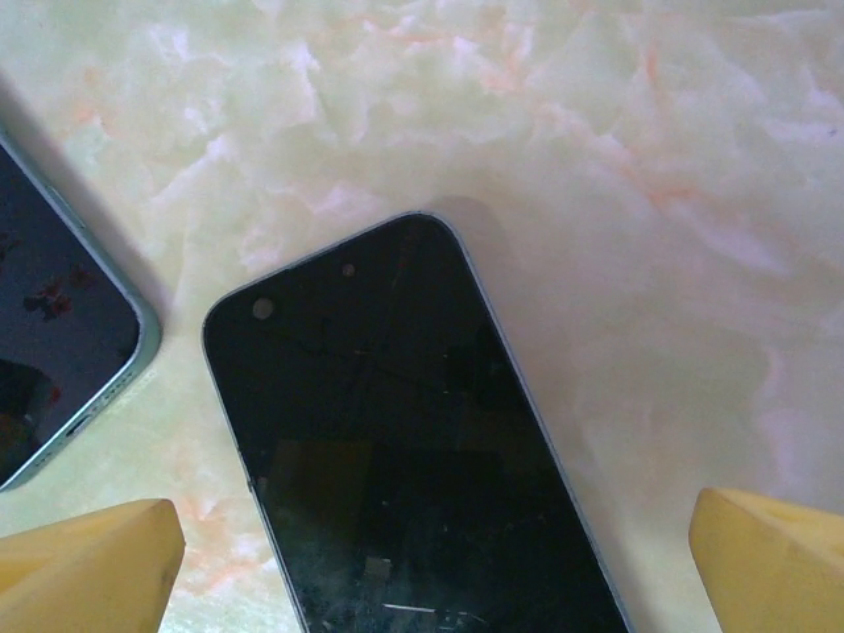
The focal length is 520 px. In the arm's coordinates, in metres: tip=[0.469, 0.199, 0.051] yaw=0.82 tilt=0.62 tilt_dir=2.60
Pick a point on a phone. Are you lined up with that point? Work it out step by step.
Phone: at (405, 478)
Where the gripper would land if it went straight down: (452, 493)
Gap right in the image ≈ -0.011 m
Gap up in the image ≈ 0.003 m
Image right, in the arm's axes = (cos(yaw), sin(yaw)) = (cos(0.82), sin(0.82)) = (0.682, 0.731)
Image up, in the arm's axes = (-sin(yaw), cos(yaw)) = (-0.731, 0.682)
Move = gap right × image right + gap up × image up = -0.011 × (0.682, 0.731) + 0.003 × (-0.731, 0.682) = (-0.010, -0.006) m
New position = tip + move = (0.469, 0.199) + (-0.010, -0.006) = (0.459, 0.193) m
Length of the move = √((-0.010)² + (-0.006)²) = 0.012 m
Lined up (within 0.02 m)? 0.012 < 0.02, so yes
